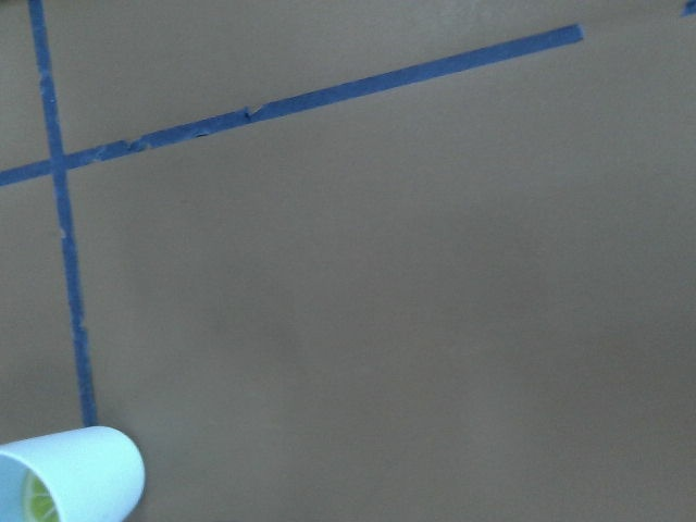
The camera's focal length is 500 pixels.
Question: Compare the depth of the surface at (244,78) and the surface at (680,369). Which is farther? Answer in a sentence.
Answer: Of the surface at (244,78) and the surface at (680,369), the camera is farther from the surface at (244,78).

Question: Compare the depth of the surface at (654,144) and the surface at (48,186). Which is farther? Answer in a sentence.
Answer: Of the surface at (654,144) and the surface at (48,186), the camera is farther from the surface at (48,186).

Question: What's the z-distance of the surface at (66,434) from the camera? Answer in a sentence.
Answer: From where the picture was taken, the surface at (66,434) is about 27.1 cm away.

